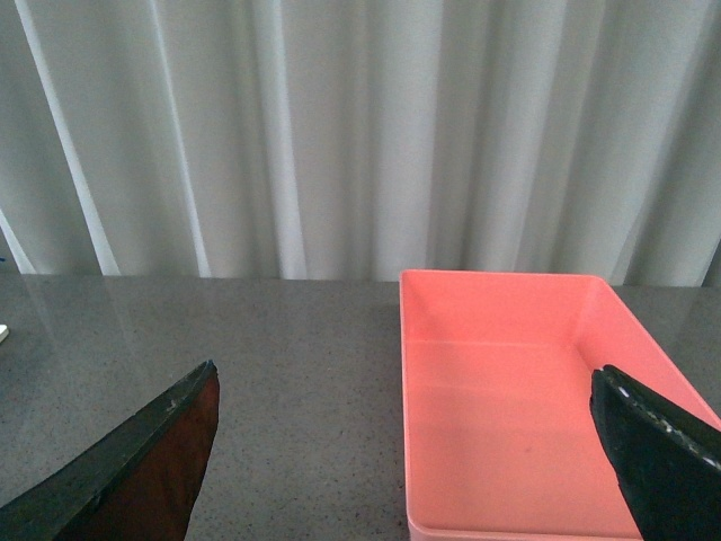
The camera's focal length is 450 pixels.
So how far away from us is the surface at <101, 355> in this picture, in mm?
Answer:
about 564 millimeters
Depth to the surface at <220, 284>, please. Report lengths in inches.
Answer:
about 28.4 inches
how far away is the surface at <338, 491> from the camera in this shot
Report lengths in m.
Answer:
about 0.395 meters
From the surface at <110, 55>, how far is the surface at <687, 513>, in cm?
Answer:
about 72.9 centimeters
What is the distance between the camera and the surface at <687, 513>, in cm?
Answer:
about 7.4 centimeters
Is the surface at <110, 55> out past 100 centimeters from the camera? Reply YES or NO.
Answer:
NO
